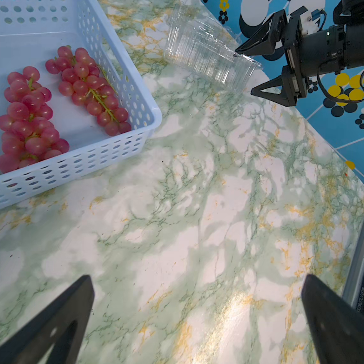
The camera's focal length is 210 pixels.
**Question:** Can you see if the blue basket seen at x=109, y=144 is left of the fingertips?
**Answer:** Yes.

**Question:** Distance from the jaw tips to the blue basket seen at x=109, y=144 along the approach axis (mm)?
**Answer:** Roughly 153 mm.

